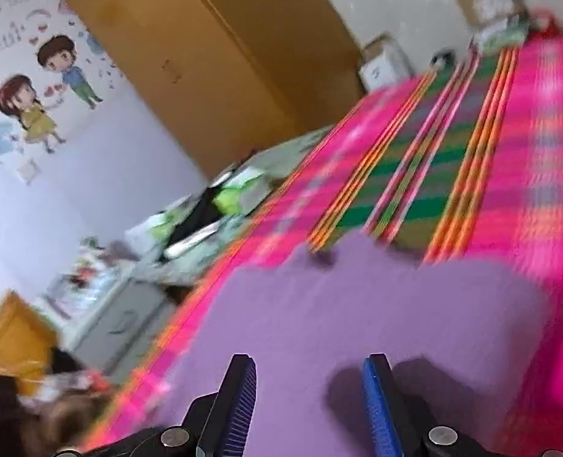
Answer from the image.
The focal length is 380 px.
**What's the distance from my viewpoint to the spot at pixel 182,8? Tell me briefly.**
The spot at pixel 182,8 sits 1.13 m from the camera.

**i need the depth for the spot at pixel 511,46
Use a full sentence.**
From where the picture was taken, the spot at pixel 511,46 is about 0.84 m away.

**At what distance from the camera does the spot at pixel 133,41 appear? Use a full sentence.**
The camera's distance to the spot at pixel 133,41 comes out to 1.44 m.

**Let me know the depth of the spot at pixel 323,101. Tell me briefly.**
The depth of the spot at pixel 323,101 is 1.36 m.

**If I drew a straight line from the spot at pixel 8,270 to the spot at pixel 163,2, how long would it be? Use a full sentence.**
The distance of the spot at pixel 8,270 from the spot at pixel 163,2 is about 1.26 m.

